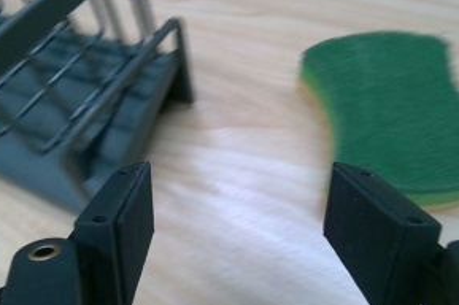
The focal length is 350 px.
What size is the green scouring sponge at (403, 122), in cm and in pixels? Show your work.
True size: about 10.0 cm
Endpoints: (350, 37), (454, 203)
Apparent size = sqrt((454 - 350)^2 + (203 - 37)^2) = 196 px
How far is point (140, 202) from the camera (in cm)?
8.9
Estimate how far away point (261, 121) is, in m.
0.201
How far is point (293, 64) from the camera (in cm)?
22.5
